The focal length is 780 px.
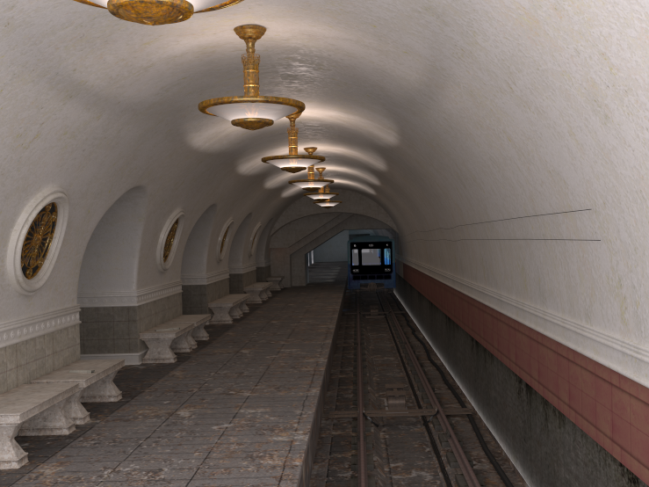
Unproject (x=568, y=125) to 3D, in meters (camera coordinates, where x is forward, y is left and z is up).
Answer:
(5.22, -1.66, 0.80)

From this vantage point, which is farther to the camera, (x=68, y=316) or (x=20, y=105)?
(x=68, y=316)

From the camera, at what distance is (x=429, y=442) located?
11763mm

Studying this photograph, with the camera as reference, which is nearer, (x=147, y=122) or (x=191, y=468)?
(x=191, y=468)

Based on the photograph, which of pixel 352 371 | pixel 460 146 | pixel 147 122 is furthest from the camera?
pixel 352 371

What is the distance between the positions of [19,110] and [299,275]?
89.7 feet

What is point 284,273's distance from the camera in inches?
1309

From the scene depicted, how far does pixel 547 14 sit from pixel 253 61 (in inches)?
147

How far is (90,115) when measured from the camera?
817cm

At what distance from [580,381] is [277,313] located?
15.2 meters

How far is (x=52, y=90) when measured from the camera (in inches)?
277

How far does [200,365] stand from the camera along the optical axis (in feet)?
41.9

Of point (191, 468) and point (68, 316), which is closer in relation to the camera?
point (191, 468)

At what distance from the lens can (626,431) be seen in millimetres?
5506

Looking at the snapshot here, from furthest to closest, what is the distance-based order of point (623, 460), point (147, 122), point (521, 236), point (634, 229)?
point (147, 122)
point (521, 236)
point (623, 460)
point (634, 229)

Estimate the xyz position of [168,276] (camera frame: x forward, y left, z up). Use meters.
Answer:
(15.26, 3.02, -0.64)

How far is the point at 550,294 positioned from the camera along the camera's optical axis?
755cm

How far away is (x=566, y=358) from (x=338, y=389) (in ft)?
29.2

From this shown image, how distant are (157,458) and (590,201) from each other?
4.52 metres

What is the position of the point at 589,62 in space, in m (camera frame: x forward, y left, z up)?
(4.24, -1.46, 1.00)

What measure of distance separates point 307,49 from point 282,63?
32.6 inches

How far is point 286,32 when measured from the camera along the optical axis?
24.7 feet

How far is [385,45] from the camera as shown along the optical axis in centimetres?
707
